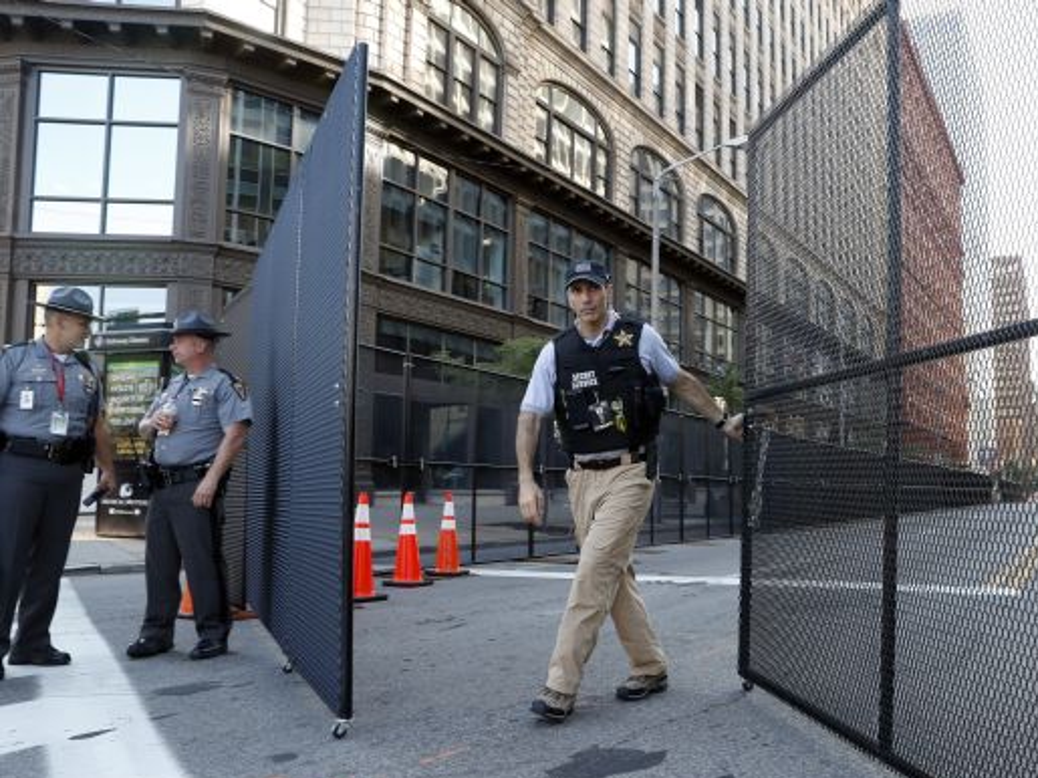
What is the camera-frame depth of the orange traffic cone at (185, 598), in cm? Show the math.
Edges: (185, 575), (185, 619)
Actual size parallel to the image plane ~ 32.4 cm
Size in the image = 619 - 575 = 44 px
Focal length ~ 910 px
Depth = focal length * actual size / size in the image = 910 * 32.4 / 44 = 670.1 cm
